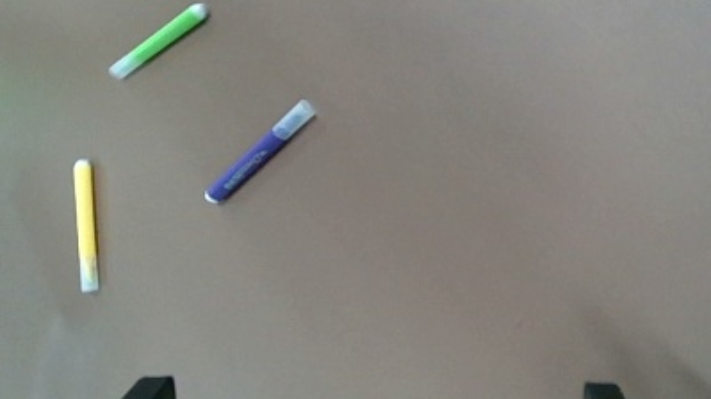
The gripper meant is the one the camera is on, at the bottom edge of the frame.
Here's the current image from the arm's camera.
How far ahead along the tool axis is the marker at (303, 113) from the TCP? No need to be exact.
40 cm.
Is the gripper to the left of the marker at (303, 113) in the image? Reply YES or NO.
NO.
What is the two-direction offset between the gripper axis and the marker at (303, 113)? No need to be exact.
Left by 9 cm, up by 4 cm.
